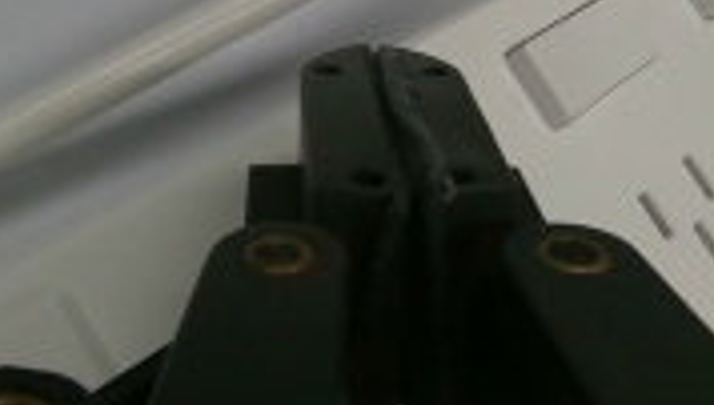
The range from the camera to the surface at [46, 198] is 12.3 centimeters.
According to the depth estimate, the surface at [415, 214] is 8.6 centimeters from the camera.
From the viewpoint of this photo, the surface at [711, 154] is 14.3 centimeters away.
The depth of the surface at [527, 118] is 13.0 centimeters.
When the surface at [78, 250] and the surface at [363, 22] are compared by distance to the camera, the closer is the surface at [78, 250].
